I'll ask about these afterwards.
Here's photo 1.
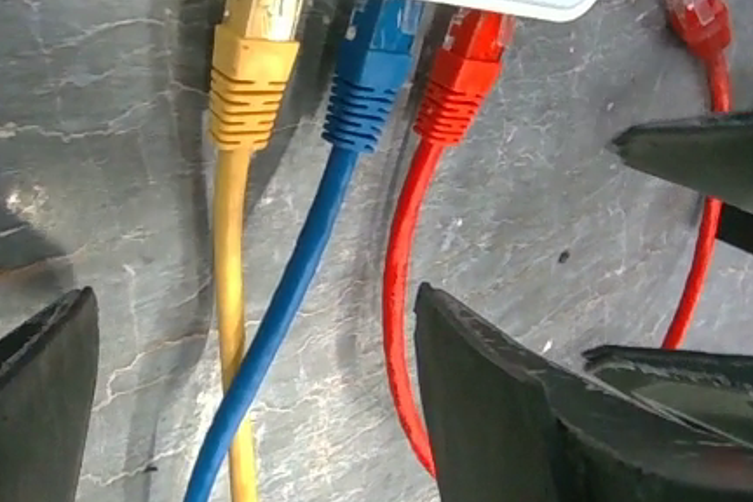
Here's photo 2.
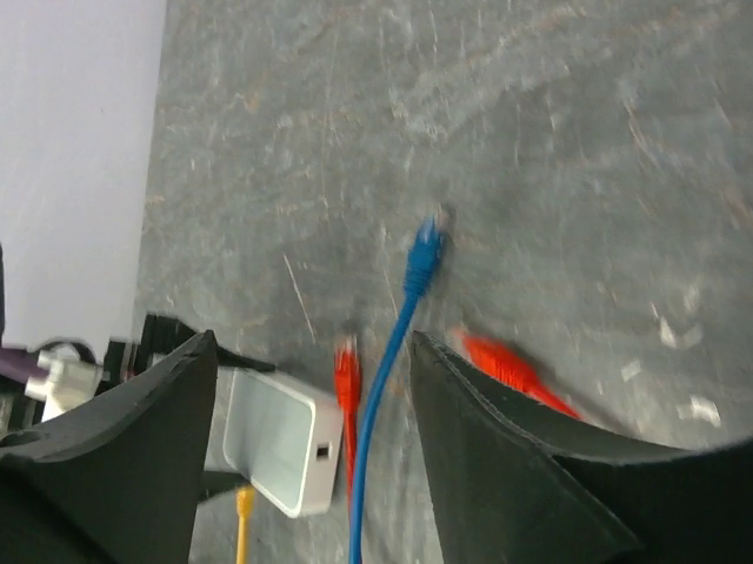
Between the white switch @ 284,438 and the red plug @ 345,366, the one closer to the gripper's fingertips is the red plug.
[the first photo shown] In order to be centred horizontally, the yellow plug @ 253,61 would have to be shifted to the right.
